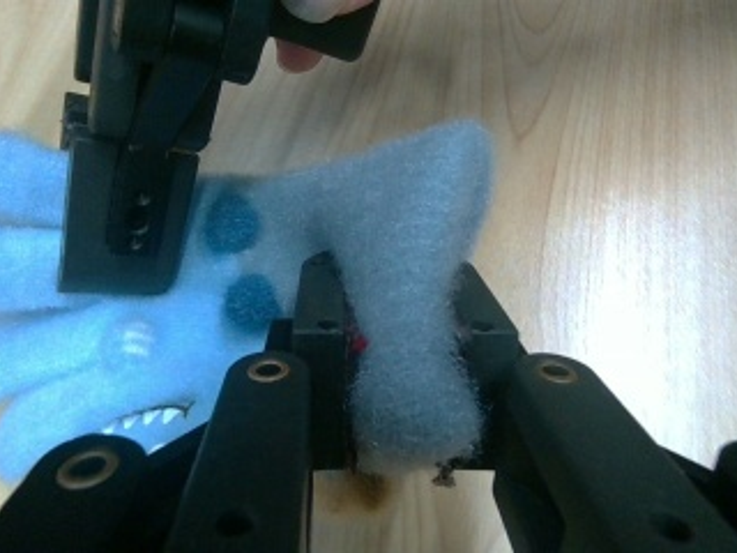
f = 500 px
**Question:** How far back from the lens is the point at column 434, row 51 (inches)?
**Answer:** 7.1

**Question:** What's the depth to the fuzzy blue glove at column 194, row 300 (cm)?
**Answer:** 9.9

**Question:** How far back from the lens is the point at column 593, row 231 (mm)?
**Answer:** 147

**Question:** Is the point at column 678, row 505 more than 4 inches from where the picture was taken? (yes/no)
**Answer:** No

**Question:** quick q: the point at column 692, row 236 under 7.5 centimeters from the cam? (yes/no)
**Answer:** No

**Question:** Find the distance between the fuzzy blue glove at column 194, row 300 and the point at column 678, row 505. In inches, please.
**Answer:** 3.3

